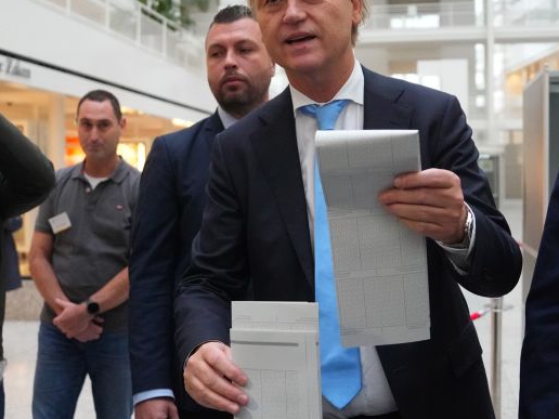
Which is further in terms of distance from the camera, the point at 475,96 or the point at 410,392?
the point at 475,96

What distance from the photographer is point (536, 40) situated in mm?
26544

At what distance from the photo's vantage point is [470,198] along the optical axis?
4.92ft

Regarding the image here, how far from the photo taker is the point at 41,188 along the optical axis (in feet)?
8.65

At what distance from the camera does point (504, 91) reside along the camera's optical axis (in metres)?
31.6

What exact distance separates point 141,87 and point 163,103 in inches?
64.6

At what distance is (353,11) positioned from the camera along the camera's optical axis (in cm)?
164

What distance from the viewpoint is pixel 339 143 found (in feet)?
3.71

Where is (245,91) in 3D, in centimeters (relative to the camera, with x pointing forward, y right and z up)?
(245, -10, 35)

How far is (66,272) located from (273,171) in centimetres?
247

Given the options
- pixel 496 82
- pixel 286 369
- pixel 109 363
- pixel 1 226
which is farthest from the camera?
pixel 496 82

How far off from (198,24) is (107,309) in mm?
27907

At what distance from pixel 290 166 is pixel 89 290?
241cm

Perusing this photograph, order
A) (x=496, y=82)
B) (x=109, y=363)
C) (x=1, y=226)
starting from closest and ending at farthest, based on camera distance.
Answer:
(x=1, y=226) → (x=109, y=363) → (x=496, y=82)

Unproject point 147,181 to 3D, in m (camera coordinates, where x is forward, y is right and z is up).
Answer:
(2.31, -0.37, 0.08)

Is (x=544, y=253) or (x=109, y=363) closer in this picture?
(x=544, y=253)

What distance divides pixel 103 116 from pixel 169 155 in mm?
1821

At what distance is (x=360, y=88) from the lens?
1.65m

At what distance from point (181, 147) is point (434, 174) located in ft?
4.02

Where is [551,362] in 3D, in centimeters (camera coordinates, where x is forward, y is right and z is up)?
(145, 48, -27)

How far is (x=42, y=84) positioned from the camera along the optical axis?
14130 millimetres

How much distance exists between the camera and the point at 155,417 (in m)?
2.09

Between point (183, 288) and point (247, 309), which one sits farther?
point (183, 288)
